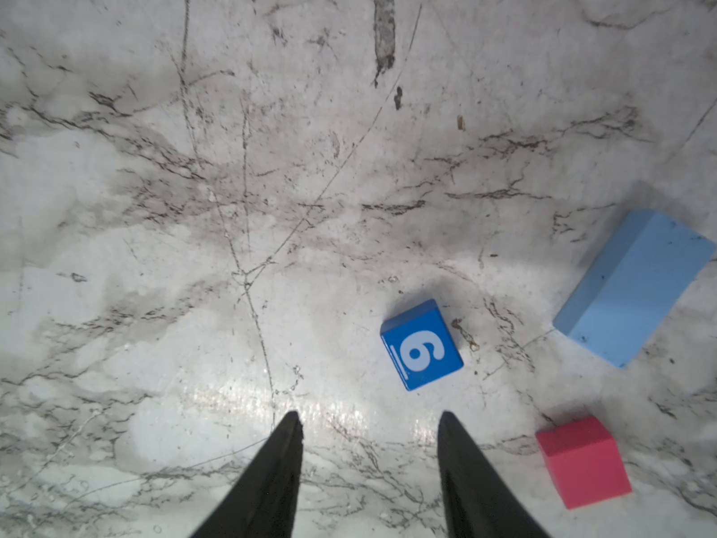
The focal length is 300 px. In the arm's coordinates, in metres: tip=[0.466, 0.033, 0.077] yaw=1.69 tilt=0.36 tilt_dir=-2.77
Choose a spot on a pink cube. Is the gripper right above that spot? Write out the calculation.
Pink cube: at (582, 461)
Where the gripper would land: (380, 347)
Error right in the picture: about 0.096 m
Error up in the picture: about -0.043 m
Picture right, in the arm's axes = (cos(yaw), sin(yaw)) = (cos(1.69), sin(1.69)) = (-0.119, 0.993)
Picture up, in the arm's axes = (-sin(yaw), cos(yaw)) = (-0.993, -0.119)
Move = error right * picture right + error up * picture up = 0.096 * (-0.119, 0.993) + (-0.043) * (-0.993, -0.119) = (0.031, 0.100) m
New position = tip + move = (0.466, 0.033) + (0.031, 0.100) = (0.497, 0.133) m
Distance to move = sqrt(0.031^2 + 0.100^2) = 0.105 m
Lined up (within 0.02 m)? 0.105 >= 0.02, so no
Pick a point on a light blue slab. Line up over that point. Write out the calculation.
Light blue slab: at (632, 286)
Where the gripper would land: (380, 347)
Error right in the picture: about 0.108 m
Error up in the picture: about 0.035 m
Picture right, in the arm's axes = (cos(yaw), sin(yaw)) = (cos(1.69), sin(1.69)) = (-0.119, 0.993)
Picture up, in the arm's axes = (-sin(yaw), cos(yaw)) = (-0.993, -0.119)
Move = error right * picture right + error up * picture up = 0.108 * (-0.119, 0.993) + 0.035 * (-0.993, -0.119) = (-0.048, 0.103) m
New position = tip + move = (0.466, 0.033) + (-0.048, 0.103) = (0.418, 0.136) m
Distance to move = sqrt((-0.048)^2 + 0.103^2) = 0.114 m
Lined up before the move (within 0.02 m)? 0.114 >= 0.02, so no
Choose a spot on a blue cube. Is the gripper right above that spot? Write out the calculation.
Blue cube: at (421, 351)
Where the gripper would land: (380, 347)
Error right in the picture: about 0.020 m
Error up in the picture: about 0.005 m
Picture right, in the arm's axes = (cos(yaw), sin(yaw)) = (cos(1.69), sin(1.69)) = (-0.119, 0.993)
Picture up, in the arm's axes = (-sin(yaw), cos(yaw)) = (-0.993, -0.119)
Move = error right * picture right + error up * picture up = 0.020 * (-0.119, 0.993) + 0.005 * (-0.993, -0.119) = (-0.007, 0.019) m
New position = tip + move = (0.466, 0.033) + (-0.007, 0.019) = (0.459, 0.052) m
Distance to move = sqrt((-0.007)^2 + 0.019^2) = 0.02025 m
Lined up (within 0.02 m)? 0.02025 >= 0.02, so no
